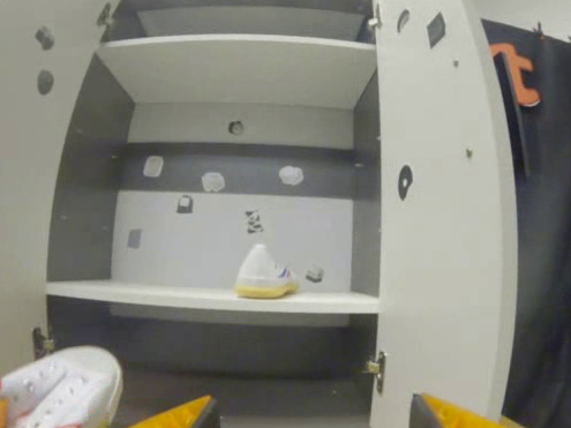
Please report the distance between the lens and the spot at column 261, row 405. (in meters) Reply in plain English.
The spot at column 261, row 405 sits 0.507 meters from the camera.
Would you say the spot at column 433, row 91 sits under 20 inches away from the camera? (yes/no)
yes
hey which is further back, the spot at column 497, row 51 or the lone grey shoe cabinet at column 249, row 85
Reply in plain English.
Seen from the camera, of the spot at column 497, row 51 and the lone grey shoe cabinet at column 249, row 85 the further one is the spot at column 497, row 51.
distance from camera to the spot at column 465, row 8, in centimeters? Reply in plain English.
From the lens, the spot at column 465, row 8 is about 25.3 centimeters away.
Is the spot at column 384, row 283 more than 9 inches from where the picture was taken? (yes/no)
yes
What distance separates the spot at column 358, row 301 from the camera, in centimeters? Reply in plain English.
The range from the camera to the spot at column 358, row 301 is 45.2 centimeters.
